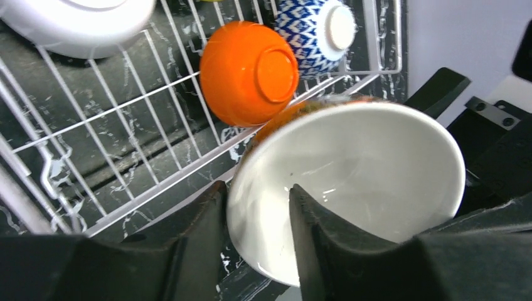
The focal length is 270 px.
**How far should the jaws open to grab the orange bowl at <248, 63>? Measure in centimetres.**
Approximately 10.2 cm.

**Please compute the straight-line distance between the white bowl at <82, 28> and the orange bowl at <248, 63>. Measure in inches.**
5.2 in or so.

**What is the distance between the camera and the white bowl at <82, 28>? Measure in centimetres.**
The white bowl at <82, 28> sits about 17.7 cm away.

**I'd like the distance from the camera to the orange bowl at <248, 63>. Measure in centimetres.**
Its depth is about 25.7 cm.

